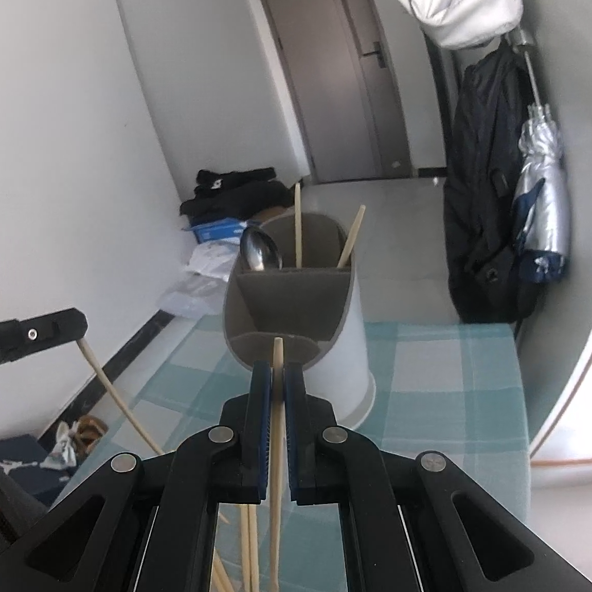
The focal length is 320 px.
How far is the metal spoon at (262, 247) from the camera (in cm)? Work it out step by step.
Physical size ≈ 3.0 cm
Edges: (243, 259), (274, 241)
Apparent size = √((274 − 243)² + (259 − 241)²) = 36 px
Distance = focal length × physical size ÷ apparent size = 320 × 3.0 ÷ 36 = 26.7 cm
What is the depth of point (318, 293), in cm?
24.2
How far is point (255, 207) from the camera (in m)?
1.36
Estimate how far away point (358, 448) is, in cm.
7.3
